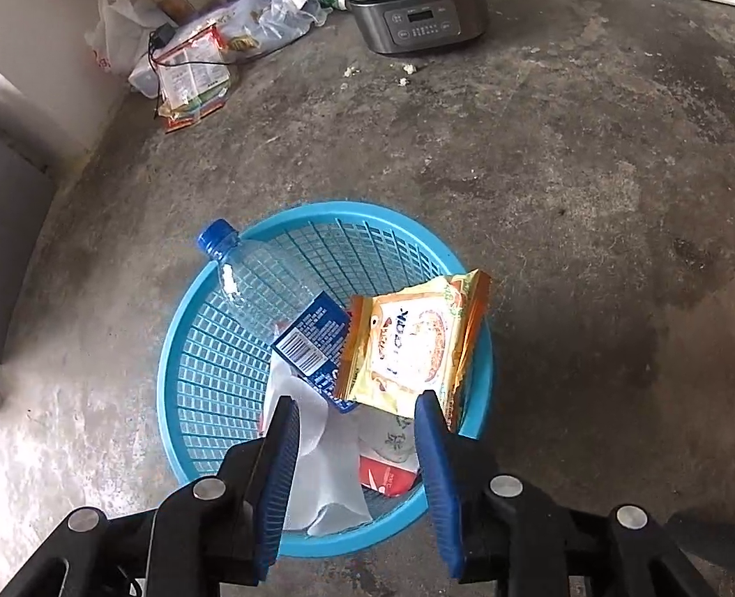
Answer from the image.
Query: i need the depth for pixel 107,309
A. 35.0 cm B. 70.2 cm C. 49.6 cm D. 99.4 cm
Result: B.
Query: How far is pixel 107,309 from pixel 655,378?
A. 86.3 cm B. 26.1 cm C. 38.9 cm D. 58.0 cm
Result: A.
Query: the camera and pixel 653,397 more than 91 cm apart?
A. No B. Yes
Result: A.
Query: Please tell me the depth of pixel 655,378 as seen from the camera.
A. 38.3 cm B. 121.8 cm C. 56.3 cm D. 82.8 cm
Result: A.
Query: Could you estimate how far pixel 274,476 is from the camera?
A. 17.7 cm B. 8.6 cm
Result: B.
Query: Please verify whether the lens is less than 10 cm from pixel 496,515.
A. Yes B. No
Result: A.
